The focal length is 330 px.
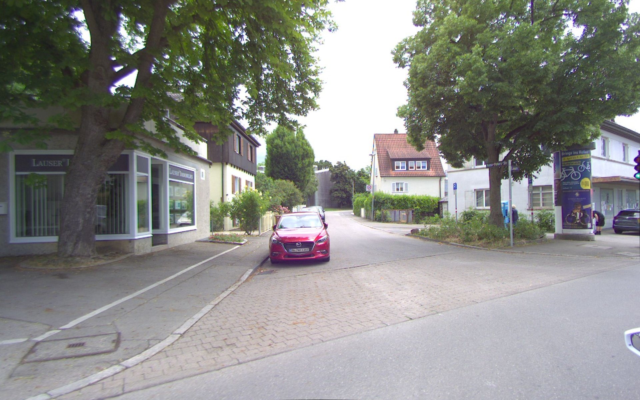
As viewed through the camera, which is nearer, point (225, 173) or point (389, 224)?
point (225, 173)

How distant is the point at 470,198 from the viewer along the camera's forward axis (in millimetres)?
26041

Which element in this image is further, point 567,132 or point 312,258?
point 567,132

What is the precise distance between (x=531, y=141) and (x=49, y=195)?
17839mm

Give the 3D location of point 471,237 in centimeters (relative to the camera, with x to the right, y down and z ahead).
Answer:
(599, 134, 1318)

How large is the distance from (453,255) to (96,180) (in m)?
10.0

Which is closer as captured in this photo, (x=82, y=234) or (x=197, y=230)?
(x=82, y=234)

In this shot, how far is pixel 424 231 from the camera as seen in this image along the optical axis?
16883 millimetres

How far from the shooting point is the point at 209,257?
966 centimetres

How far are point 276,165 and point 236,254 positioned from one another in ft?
99.1

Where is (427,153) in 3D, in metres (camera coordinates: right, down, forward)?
(13.93, -6.19, 43.43)

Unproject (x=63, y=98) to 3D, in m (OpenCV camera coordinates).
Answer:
(-5.60, -2.16, 7.09)

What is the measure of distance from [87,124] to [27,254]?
392 centimetres

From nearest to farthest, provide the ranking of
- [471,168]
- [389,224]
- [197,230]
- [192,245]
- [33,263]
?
1. [33,263]
2. [192,245]
3. [197,230]
4. [389,224]
5. [471,168]

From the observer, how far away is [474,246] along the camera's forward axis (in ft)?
39.1

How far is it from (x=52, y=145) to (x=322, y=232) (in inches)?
306

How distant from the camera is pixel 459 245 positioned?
40.0ft

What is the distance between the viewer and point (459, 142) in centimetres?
1429

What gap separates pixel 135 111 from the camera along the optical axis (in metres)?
8.22

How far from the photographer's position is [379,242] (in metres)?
13.4

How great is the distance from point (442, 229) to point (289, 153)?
88.0 ft

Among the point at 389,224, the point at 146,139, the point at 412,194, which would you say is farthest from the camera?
the point at 412,194

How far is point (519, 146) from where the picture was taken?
1253 cm
